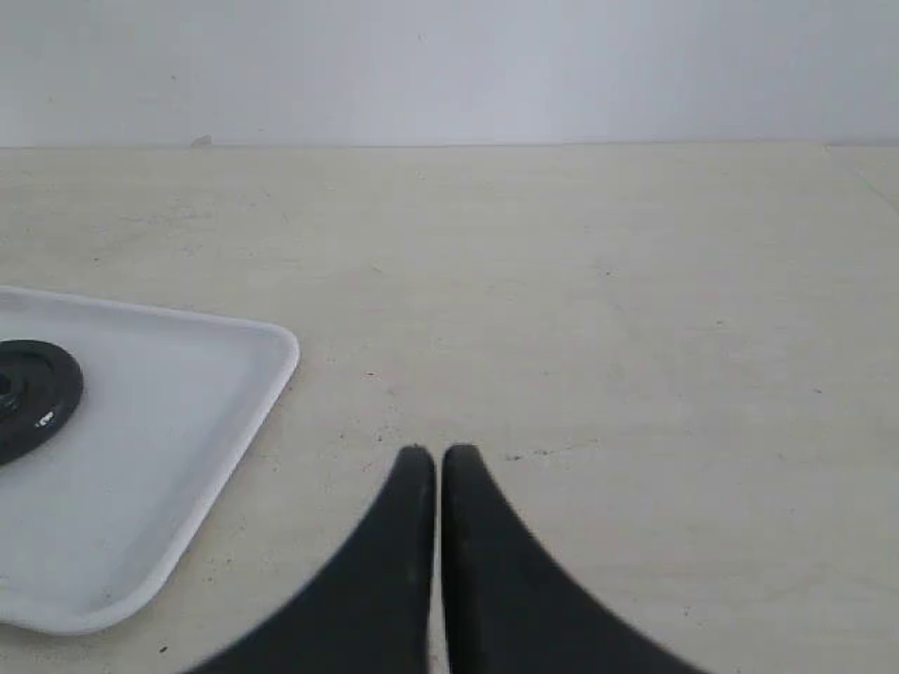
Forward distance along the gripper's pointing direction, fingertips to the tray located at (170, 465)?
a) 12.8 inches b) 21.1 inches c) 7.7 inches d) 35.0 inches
c)
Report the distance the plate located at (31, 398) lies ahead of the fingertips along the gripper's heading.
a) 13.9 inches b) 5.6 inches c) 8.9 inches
c)
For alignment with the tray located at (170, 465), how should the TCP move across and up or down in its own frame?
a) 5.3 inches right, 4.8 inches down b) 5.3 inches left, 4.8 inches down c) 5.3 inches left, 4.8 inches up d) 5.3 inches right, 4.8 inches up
b)
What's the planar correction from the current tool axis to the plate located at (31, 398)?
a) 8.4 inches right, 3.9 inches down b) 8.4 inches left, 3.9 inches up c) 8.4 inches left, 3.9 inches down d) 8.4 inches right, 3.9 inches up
c)
